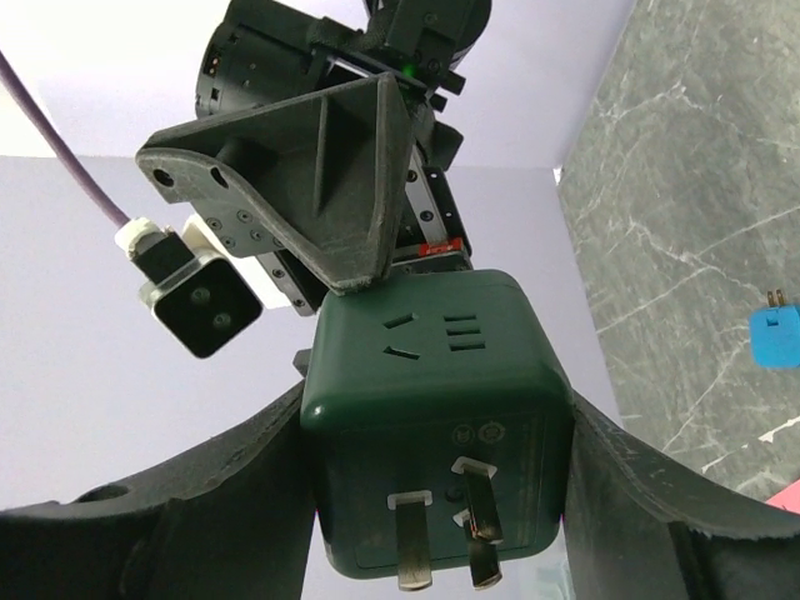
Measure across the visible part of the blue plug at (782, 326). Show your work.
Actual size: about 7.4 cm
Endpoints: (780, 293), (785, 367)
Size in pixels = sqrt((785 - 780)^2 + (367 - 293)^2) = 74 px
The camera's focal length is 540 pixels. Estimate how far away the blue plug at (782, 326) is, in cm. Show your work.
Depth = focal length * actual size / size in pixels = 540 * 7.4 / 74 = 54.0 cm
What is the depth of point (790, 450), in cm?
51.4
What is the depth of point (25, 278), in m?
0.79
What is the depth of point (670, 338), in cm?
70.7
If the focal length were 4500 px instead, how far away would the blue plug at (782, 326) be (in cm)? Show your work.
Depth = focal length * actual size / size in pixels = 4500 * 7.4 / 74 = 450.0 cm
